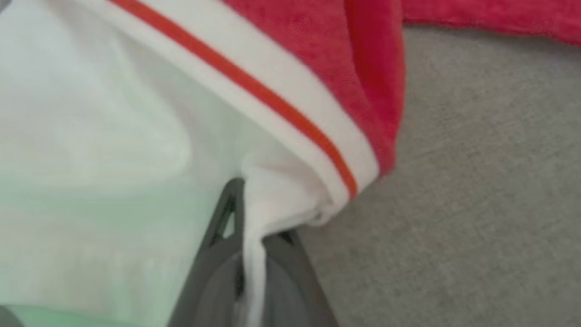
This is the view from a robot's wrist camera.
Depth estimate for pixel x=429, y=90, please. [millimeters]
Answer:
It's roughly 161 mm from the lens.
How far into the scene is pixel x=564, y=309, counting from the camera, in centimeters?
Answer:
13.3 cm, roughly.
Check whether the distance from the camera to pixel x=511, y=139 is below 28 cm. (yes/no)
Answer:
yes
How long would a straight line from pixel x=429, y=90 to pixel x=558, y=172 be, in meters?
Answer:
That's roughly 0.059 m.
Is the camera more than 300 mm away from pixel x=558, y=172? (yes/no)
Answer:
no
